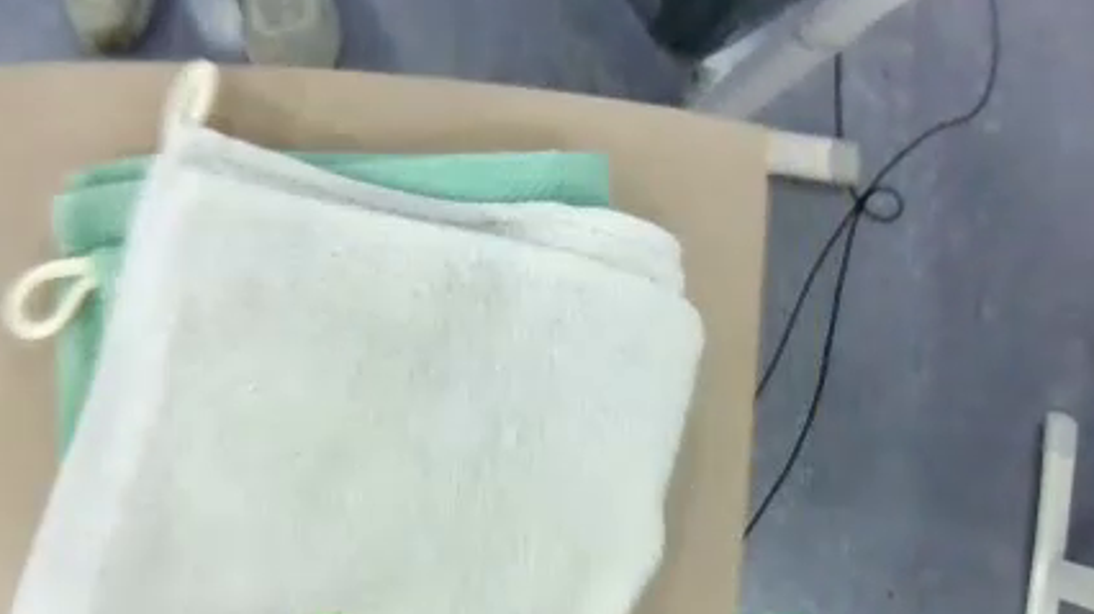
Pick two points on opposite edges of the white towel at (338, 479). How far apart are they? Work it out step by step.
True size ≈ 16.3 cm
Opposite edges: (77, 427), (662, 544)
Size in the image = √((662 − 77)² + (544 − 427)²) = 597 px
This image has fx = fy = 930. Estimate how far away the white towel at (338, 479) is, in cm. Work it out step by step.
Distance from the camera = focal length × true size ÷ size in the image = 930 × 16.3 ÷ 597 = 25.4 cm
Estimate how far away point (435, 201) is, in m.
0.26
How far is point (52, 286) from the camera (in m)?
0.28
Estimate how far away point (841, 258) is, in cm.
126.0
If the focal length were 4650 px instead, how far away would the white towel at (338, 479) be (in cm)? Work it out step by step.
Distance from the camera = focal length × true size ÷ size in the image = 4650 × 16.3 ÷ 597 = 127.0 cm
